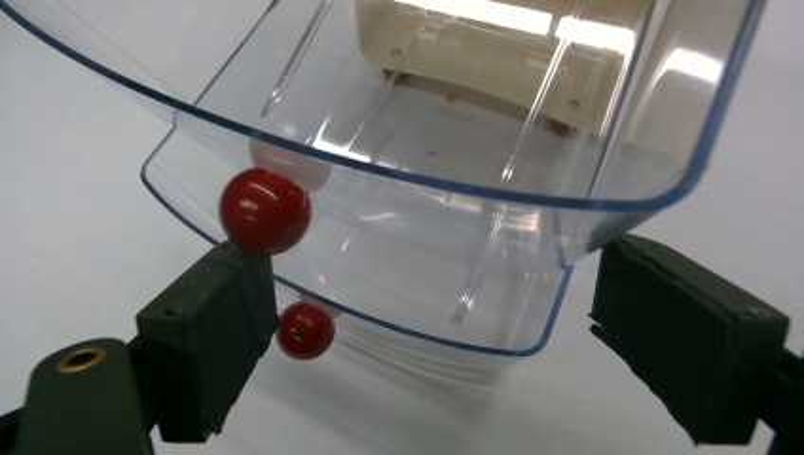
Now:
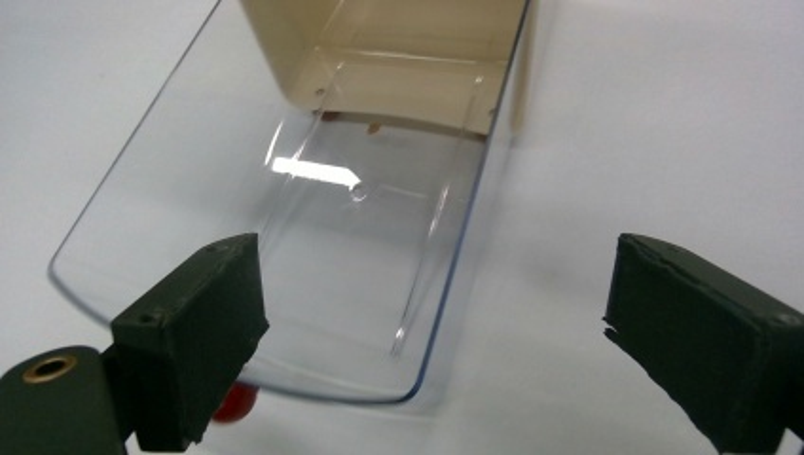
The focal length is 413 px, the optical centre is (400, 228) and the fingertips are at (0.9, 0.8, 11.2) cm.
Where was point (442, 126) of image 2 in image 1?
[520, 107]
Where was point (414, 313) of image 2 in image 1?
[477, 285]
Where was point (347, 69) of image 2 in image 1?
[428, 34]
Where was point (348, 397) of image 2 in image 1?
[407, 356]
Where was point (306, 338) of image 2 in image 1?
[367, 292]
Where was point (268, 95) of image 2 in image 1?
[344, 47]
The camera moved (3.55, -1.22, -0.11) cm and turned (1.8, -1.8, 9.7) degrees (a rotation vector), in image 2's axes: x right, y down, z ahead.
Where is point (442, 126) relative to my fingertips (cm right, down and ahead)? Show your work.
In image 1: (520, 107)
Lens distortion: small
Corrected for the turn = (520, 107) rotated by (-1.8, 1.8, -9.7) degrees = (512, 100)
Disparity in x = 512 - 442 = 70 px
Pixels from centre = 512 - 400 = 112 px
Depth = (focal length · move right - pixels from centre · move ahead) / disparity = (413 · 3.55 - 112 · (-0.11)) / 70 = (1466.15 - (-12.32)) / 70 = 1478.47 / 70 = 21.1 cm
Right of the camera = (x - centre x) · depth / focal length = (442 - 400) · 21.1 / 413 = 2.1 cm
Down from the camera = (y - centre y) · depth / focal length = (126 - 228) · 21.1 / 413 = -5.2 cm
Offset = (right, down, depth) - fingertips = (2.1, -5.2, 21.1) - (0.9, 0.8, 11.2) = (1.2, -6.0, 9.9) cm
Between the fingers? no
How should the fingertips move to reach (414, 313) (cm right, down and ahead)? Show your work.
In image 1: (477, 285)
Lens distortion: small
Corrected for the turn = (477, 285) rotated by (-1.8, 1.8, -9.7) degrees = (501, 284)
Disparity in x = 501 - 414 = 87 px
Pixels from centre = 501 - 400 = 101 px
Depth = (focal length · move right - pixels from centre · move ahead) / disparity = (413 · 3.55 - 101 · (-0.11)) / 87 = (1466.15 - (-11.11)) / 87 = 1477.26 / 87 = 17.0 cm
Right of the camera = (x - centre x) · depth / focal length = (414 - 400) · 17.0 / 413 = 0.6 cm
Down from the camera = (y - centre y) · depth / focal length = (313 - 228) · 17.0 / 413 = 3.5 cm
Offset = (right, down, depth) - fingertips = (0.6, 3.5, 17.0) - (0.9, 0.8, 11.2) = (-0.3, 2.7, 5.8) cm
Between the fingers? no
